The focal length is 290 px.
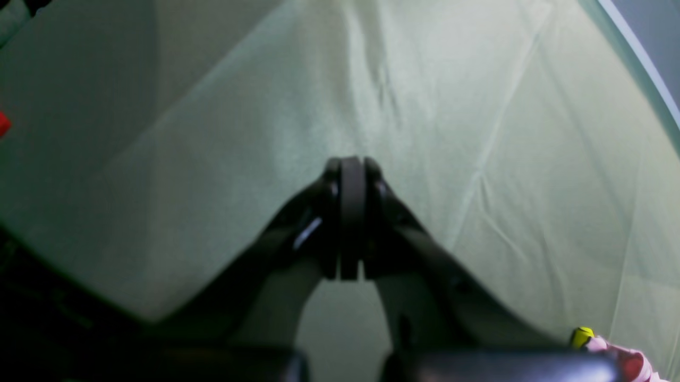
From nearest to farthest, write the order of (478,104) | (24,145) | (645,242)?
(24,145) < (478,104) < (645,242)

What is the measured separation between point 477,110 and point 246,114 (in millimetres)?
238

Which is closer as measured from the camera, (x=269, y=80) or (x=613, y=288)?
(x=269, y=80)

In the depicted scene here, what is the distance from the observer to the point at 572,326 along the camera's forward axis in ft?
1.001

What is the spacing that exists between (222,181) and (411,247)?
0.533ft

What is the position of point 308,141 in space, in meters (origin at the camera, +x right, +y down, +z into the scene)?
(-0.029, -0.041, 0.229)

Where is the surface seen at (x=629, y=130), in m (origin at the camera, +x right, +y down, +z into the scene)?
(0.425, -0.095, 0.426)

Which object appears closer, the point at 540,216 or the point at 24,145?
the point at 24,145

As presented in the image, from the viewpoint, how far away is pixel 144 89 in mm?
192

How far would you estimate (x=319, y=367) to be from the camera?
19.6 cm

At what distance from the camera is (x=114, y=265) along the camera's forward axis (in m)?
0.166

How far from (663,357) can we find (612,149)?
279 mm

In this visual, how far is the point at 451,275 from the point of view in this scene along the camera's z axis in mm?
66

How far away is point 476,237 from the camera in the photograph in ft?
0.902

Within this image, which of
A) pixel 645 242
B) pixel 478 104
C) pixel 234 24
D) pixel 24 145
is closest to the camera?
pixel 24 145

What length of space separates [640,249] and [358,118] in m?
0.431

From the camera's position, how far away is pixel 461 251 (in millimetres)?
264

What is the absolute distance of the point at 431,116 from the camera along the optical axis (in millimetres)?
283

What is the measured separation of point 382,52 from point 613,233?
14.54 inches

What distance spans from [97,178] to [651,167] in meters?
0.667

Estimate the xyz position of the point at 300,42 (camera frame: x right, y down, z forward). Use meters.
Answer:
(-0.038, -0.129, 0.244)

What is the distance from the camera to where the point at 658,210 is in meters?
0.415

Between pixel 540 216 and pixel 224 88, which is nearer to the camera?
pixel 224 88
